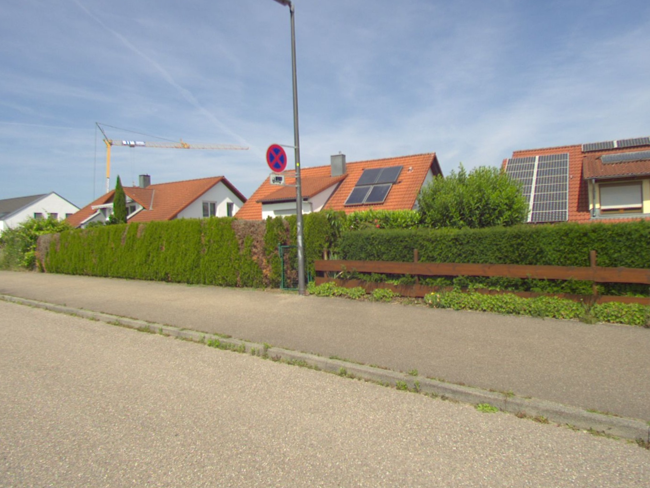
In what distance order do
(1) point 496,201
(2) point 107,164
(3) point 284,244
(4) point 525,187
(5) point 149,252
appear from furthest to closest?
(2) point 107,164
(5) point 149,252
(3) point 284,244
(4) point 525,187
(1) point 496,201

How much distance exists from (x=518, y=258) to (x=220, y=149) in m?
72.4

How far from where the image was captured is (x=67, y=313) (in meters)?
9.96

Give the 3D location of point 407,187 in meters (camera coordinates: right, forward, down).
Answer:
(4.56, 26.19, -3.04)

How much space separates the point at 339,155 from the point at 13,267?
18.7 metres

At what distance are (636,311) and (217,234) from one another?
937 cm

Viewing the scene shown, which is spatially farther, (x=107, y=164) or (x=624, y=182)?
(x=107, y=164)

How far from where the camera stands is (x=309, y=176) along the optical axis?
31.9 meters

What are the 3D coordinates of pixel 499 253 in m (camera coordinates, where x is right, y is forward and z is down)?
(2.85, 7.74, 0.15)

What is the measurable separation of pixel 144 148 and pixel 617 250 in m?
70.3

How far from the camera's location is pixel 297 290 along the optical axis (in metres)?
11.8

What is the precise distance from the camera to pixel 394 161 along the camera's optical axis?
29532 millimetres

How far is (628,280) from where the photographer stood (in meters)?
6.44

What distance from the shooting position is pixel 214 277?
12.6 meters

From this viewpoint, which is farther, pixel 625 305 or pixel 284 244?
pixel 284 244

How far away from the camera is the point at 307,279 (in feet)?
40.4

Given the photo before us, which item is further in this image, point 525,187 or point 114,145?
point 114,145

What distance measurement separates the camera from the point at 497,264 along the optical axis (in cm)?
765

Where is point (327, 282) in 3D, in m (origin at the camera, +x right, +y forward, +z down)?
(0.05, 10.01, 0.77)

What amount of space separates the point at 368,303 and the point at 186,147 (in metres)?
68.9

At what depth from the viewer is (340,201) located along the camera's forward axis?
27.3 metres

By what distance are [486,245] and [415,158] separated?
21.9 m

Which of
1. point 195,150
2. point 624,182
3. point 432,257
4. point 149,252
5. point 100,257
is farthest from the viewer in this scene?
point 195,150
